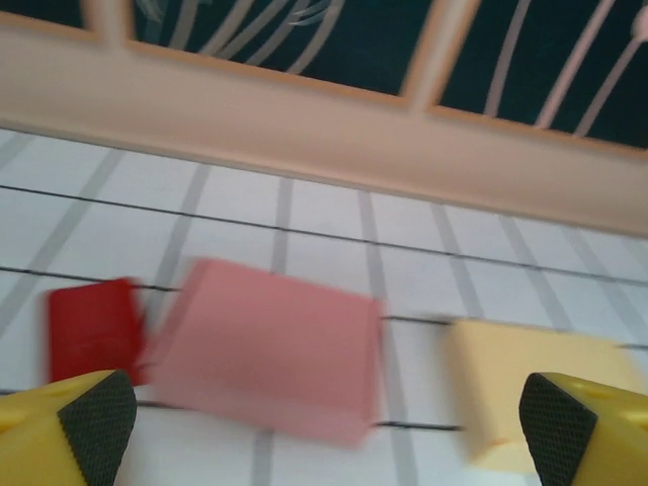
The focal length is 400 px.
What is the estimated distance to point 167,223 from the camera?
0.397 metres

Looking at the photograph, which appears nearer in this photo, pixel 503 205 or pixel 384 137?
pixel 384 137

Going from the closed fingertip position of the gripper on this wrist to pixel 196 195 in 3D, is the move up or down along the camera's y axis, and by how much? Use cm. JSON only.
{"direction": "up", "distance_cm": 8.8}

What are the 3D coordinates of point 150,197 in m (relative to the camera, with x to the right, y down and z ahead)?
(-0.180, -0.050, 0.419)

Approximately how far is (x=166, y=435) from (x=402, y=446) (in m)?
0.163

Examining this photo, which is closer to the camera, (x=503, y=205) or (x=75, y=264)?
(x=75, y=264)

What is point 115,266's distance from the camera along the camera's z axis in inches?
13.62

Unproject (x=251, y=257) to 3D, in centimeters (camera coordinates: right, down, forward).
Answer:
(-6.8, 1.2, 38.9)

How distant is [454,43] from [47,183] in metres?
0.452

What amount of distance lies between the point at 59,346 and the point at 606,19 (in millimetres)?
593

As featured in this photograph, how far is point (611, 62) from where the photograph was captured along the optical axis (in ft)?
1.479

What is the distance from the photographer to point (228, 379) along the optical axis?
0.252 m

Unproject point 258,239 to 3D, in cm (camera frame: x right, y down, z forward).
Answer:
(-6.5, -0.6, 40.9)

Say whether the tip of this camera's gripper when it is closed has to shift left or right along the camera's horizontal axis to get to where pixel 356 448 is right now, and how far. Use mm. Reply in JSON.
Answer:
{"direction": "right", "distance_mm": 23}

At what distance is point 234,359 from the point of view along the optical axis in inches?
10.33

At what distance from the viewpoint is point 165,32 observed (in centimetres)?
42.3

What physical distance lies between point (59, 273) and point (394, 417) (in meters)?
0.293

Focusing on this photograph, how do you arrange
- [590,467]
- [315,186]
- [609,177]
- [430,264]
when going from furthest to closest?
1. [609,177]
2. [315,186]
3. [430,264]
4. [590,467]

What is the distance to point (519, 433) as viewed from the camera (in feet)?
0.877

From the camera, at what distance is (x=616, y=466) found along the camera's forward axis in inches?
2.54

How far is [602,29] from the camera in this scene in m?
0.428

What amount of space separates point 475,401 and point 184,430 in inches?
8.14

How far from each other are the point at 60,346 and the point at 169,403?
85 mm

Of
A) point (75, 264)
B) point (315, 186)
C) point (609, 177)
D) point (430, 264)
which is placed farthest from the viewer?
point (609, 177)

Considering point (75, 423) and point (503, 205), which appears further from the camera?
point (503, 205)

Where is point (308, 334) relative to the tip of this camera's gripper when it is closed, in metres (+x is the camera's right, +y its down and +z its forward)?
(-0.011, 0.030, 0.195)

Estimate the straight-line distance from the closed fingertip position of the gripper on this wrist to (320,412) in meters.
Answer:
0.184
